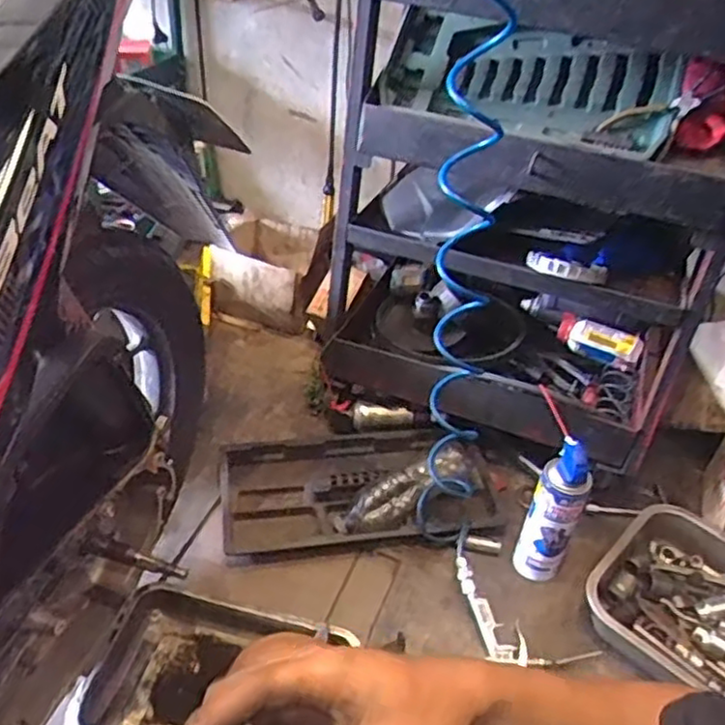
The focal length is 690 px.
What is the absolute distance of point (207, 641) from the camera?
94.9 centimetres

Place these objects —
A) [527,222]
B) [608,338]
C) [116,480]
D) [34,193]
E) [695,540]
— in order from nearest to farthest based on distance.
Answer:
[34,193], [116,480], [527,222], [695,540], [608,338]

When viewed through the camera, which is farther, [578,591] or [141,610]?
[578,591]

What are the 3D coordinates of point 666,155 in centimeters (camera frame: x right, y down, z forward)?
(38.1, -26.0, 87.0)

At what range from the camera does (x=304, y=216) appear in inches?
74.81

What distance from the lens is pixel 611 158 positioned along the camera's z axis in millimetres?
877

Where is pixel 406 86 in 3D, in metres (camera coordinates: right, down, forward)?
(0.063, -0.398, 1.002)

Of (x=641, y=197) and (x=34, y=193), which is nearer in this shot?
(x=34, y=193)

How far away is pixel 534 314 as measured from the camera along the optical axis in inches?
55.51

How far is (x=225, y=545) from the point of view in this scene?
1037mm

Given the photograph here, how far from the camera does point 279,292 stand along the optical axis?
57.50 inches

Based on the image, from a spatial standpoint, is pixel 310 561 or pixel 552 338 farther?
pixel 552 338

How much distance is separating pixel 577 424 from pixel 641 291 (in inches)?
8.75

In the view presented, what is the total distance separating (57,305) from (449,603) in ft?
2.458

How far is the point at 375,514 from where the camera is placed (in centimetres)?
109.2

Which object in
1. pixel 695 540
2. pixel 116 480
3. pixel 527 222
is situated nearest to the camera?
pixel 116 480

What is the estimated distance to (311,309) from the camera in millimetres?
1394

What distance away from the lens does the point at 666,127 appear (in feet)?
2.890

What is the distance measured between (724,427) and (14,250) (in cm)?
116.8

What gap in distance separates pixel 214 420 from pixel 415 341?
0.398 meters

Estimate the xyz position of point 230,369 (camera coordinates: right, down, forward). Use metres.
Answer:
(-0.268, 0.015, 1.409)

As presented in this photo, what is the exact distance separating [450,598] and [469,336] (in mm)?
493

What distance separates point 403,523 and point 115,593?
1.605 feet
